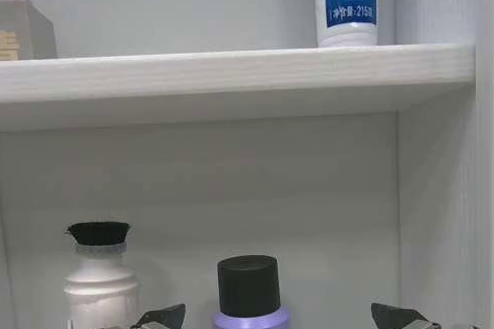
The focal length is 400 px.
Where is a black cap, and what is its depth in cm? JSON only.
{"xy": [249, 277], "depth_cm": 21.2}
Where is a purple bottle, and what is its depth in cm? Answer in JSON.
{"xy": [253, 318], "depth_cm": 21.4}
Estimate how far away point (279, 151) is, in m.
0.27
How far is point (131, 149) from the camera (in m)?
0.27
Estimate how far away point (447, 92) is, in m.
0.20
